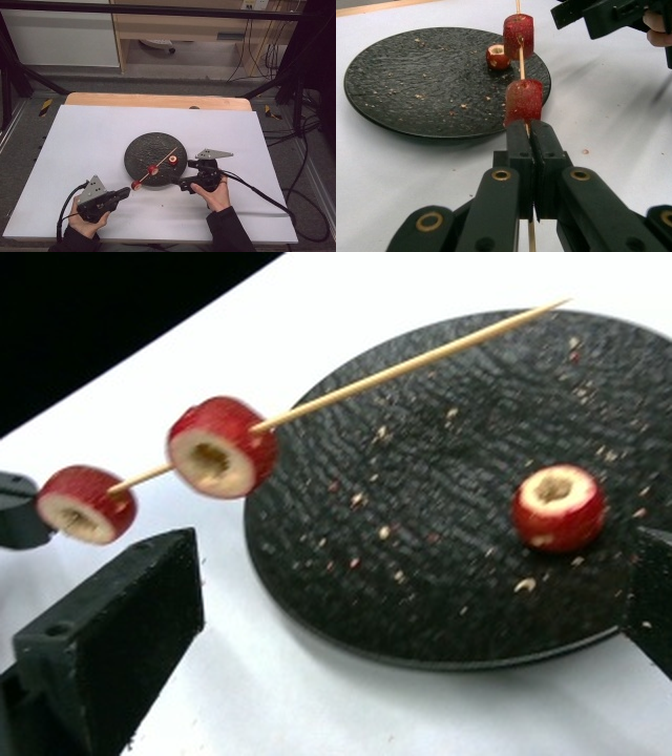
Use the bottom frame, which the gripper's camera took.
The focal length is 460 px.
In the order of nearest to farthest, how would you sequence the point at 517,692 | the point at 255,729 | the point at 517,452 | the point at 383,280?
the point at 517,692
the point at 255,729
the point at 517,452
the point at 383,280

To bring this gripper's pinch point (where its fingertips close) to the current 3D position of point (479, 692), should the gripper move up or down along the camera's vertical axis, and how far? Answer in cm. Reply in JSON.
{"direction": "down", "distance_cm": 5.5}

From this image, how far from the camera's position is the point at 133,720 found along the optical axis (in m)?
0.07

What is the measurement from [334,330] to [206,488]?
0.26 m

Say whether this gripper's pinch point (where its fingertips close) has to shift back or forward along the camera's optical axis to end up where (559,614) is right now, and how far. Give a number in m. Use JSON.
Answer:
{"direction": "forward", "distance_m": 0.025}

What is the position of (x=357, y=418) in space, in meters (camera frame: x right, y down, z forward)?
(0.013, -0.047, 0.253)

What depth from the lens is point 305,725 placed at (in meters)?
0.17

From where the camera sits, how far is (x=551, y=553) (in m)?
0.16

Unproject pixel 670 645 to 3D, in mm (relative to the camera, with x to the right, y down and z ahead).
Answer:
(59, 25, 76)

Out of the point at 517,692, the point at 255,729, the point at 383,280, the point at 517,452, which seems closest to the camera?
the point at 517,692

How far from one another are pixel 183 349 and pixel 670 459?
1.391ft

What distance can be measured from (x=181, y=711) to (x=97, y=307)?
675 mm

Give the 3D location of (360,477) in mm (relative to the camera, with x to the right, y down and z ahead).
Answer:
(12, -13, 226)

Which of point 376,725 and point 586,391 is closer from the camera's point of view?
point 376,725

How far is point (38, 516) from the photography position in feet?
0.57

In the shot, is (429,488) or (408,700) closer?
(408,700)

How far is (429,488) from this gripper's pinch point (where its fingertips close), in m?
0.10

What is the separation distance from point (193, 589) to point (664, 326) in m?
0.27

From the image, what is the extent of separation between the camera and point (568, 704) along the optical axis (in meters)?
0.14

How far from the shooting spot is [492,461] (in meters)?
0.20

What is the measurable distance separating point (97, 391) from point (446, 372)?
0.37 metres

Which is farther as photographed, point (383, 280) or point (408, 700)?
point (383, 280)

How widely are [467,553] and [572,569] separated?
39 millimetres

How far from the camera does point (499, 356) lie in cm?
23.9

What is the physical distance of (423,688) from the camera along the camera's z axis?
0.522 feet

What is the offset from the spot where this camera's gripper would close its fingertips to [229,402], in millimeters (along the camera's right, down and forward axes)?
(-49, -40, 31)

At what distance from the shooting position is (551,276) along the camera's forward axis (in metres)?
0.30
